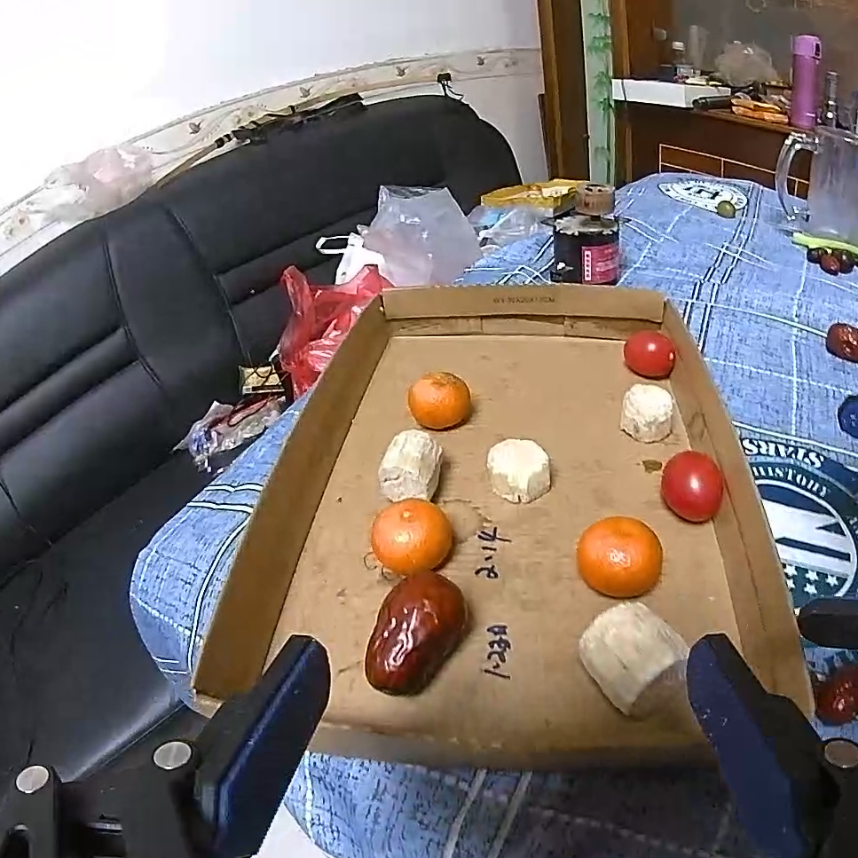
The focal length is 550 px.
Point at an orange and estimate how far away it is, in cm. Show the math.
Location: (620, 551)
Opposite edges: (576, 557), (662, 557)
Size in pixels = 662 - 576 = 86 px
Physical size ≈ 3.4 cm
Depth = focal length * physical size / size in pixels = 550 * 3.4 / 86 = 21.7 cm
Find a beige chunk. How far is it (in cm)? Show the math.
Location: (408, 471)
Opposite edges: (380, 462), (439, 470)
Size in pixels = sqrt((439 - 380)^2 + (470 - 462)^2) = 60 px
Physical size ≈ 2.7 cm
Depth = focal length * physical size / size in pixels = 550 * 2.7 / 60 = 24.8 cm
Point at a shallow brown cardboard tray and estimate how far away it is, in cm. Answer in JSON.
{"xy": [536, 351], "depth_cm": 35.7}
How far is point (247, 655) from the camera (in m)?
0.189
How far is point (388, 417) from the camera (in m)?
0.310
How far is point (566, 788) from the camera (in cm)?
16.6
